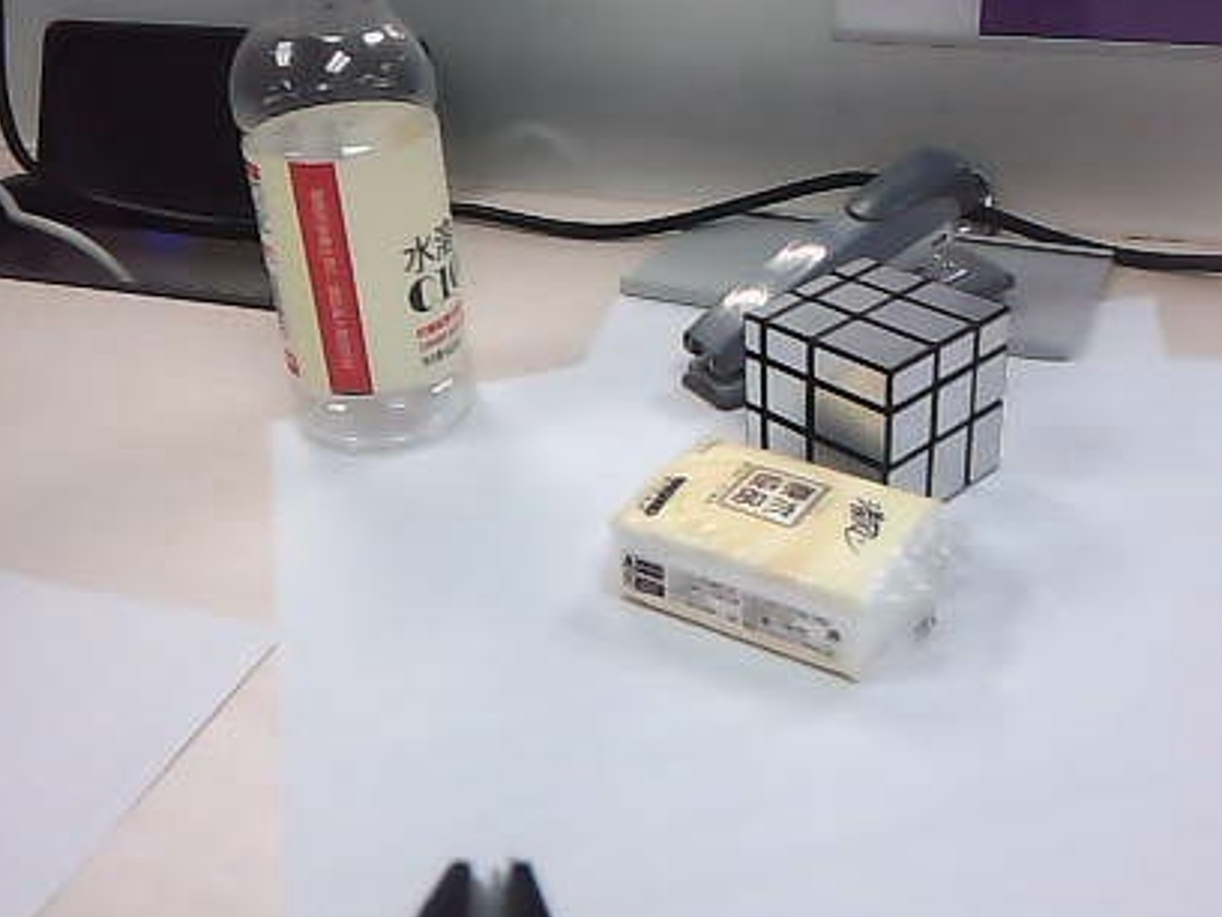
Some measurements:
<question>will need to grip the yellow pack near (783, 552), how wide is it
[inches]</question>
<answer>2.2 in</answer>
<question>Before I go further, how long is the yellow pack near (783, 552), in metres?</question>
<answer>0.086 m</answer>
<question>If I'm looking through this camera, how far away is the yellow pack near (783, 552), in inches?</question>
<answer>14.1 in</answer>
